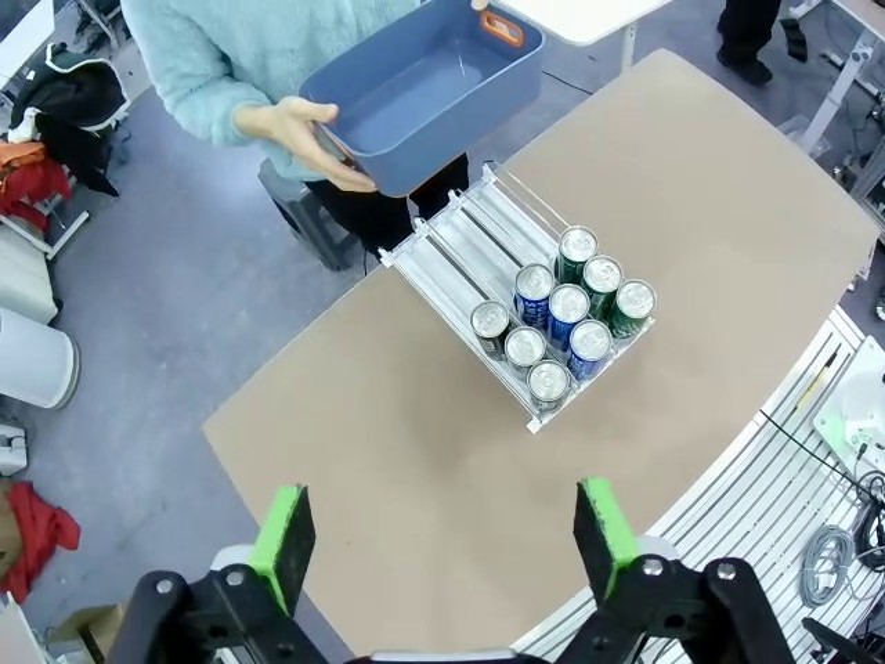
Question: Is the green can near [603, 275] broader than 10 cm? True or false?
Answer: False.

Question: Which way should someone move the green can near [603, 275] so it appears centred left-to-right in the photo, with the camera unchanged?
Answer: Left.

